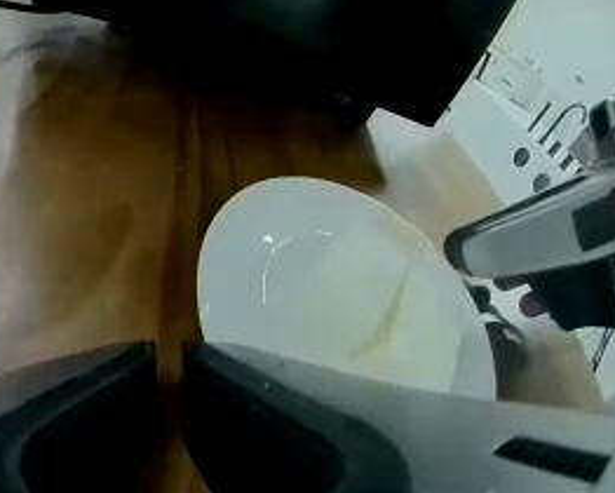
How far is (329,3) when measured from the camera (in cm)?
22.2

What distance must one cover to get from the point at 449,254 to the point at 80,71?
0.26 m

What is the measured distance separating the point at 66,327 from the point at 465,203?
0.34 m

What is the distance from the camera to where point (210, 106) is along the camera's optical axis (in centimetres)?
23.4

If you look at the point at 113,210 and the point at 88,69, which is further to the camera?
the point at 88,69

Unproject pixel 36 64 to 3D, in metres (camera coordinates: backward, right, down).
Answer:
(-0.170, -0.179, -0.123)

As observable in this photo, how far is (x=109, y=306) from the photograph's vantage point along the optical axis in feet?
0.40

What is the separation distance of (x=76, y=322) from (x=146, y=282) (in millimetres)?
33

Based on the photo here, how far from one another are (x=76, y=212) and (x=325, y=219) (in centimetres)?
12.4

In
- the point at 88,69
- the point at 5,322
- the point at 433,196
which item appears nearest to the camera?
the point at 5,322

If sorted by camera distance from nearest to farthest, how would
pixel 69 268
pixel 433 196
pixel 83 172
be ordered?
pixel 69 268
pixel 83 172
pixel 433 196

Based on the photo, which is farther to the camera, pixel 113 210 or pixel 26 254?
pixel 113 210

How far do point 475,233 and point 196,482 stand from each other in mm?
163

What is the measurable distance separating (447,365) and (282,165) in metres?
0.15

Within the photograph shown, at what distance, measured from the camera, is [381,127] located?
357 mm

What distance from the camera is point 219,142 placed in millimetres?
214

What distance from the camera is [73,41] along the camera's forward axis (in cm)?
20.5

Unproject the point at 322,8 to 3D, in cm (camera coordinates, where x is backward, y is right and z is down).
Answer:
(-22.4, 2.1, -16.7)

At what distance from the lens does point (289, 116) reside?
282mm

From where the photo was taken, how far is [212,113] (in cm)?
23.1

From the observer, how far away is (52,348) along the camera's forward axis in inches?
3.93

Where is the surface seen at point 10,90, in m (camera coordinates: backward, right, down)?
(-0.147, -0.174, -0.092)
